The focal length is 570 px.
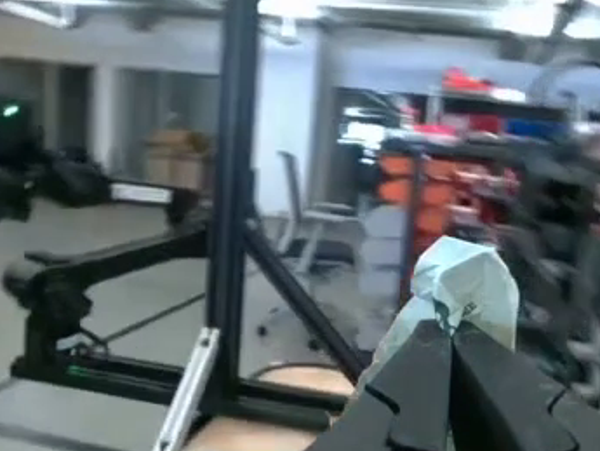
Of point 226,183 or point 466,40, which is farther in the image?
point 466,40

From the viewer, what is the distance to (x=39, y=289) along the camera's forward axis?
72.6 centimetres

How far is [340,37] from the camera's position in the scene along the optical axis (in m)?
4.604

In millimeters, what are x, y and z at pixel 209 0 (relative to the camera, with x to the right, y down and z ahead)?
(-750, -1934, 5096)

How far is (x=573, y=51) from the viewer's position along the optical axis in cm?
404.0

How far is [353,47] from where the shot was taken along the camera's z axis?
458.6 centimetres

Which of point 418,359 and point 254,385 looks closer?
point 418,359

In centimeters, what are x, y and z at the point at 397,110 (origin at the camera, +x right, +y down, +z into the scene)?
(77.6, -90.0, 438.2)

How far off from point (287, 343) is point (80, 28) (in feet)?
11.872

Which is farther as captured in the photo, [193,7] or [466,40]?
[193,7]

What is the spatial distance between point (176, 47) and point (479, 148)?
11.885 feet

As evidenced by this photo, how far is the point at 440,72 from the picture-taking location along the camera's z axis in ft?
14.607

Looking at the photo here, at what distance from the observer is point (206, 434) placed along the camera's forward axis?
2.089 ft

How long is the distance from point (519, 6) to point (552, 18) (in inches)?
10.98

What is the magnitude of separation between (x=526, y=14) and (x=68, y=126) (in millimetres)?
3986

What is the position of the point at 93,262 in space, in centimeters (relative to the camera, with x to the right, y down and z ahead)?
(-25.8, 4.8, 76.2)

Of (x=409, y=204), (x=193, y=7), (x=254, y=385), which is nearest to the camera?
(x=254, y=385)

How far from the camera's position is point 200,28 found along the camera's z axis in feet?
16.838

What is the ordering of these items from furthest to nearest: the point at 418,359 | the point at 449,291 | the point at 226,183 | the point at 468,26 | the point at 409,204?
the point at 468,26 → the point at 409,204 → the point at 226,183 → the point at 449,291 → the point at 418,359

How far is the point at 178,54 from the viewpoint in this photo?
16.975ft

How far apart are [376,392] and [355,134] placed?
4.478 metres

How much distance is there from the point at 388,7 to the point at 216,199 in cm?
424.7

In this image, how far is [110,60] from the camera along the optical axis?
524.0 cm
